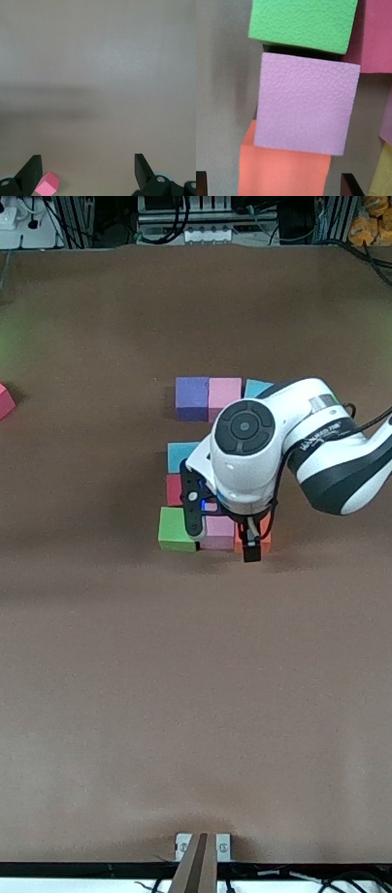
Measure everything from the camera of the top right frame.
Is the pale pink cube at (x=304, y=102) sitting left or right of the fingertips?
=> Right, as far as I can tell.
